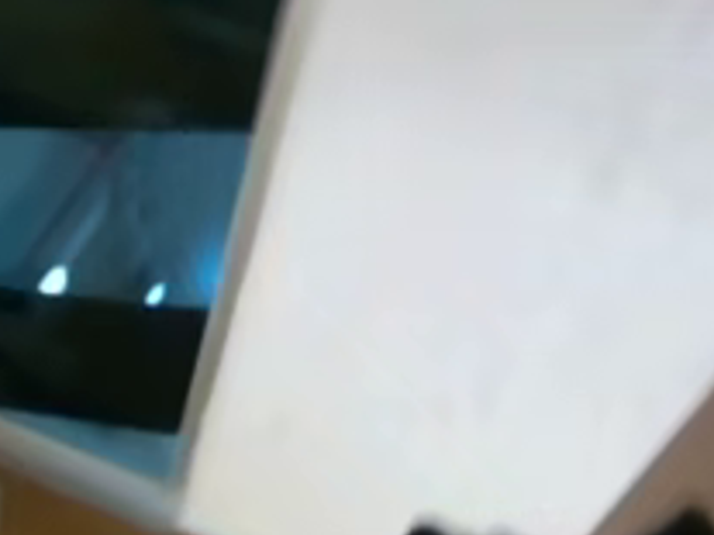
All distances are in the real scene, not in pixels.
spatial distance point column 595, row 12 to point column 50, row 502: 76.2 cm
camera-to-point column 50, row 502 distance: 112.3 cm
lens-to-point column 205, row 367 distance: 98.6 cm
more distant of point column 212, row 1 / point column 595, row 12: Point column 212, row 1
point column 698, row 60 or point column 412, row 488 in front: Point column 698, row 60
